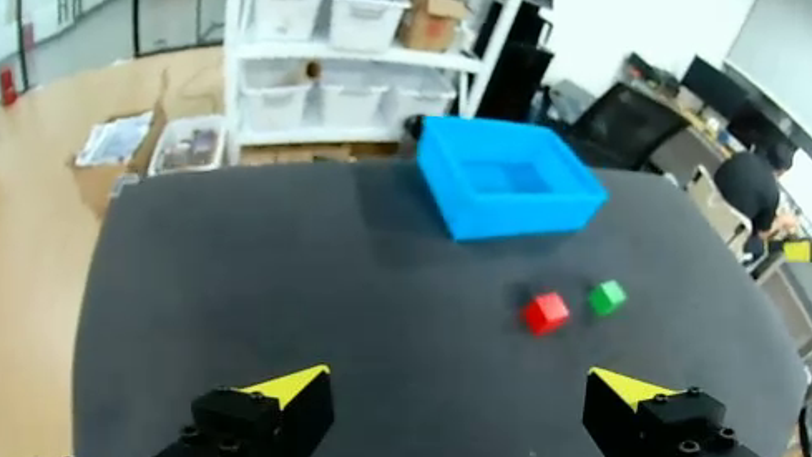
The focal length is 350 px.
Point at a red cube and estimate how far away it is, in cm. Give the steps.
Position in the image: (545, 314)
Edges: (526, 323), (564, 302)
Apparent span = √((564 − 526)² + (323 − 302)²) = 43 px
True span ≈ 4.5 cm
Depth = focal length × true span ÷ apparent span = 350 × 4.5 ÷ 43 = 36.6 cm
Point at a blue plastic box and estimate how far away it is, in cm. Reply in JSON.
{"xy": [503, 178], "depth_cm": 52.7}
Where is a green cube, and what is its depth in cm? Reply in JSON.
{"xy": [606, 298], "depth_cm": 38.8}
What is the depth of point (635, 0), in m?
1.82
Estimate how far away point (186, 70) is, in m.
1.74
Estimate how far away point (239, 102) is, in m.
1.20
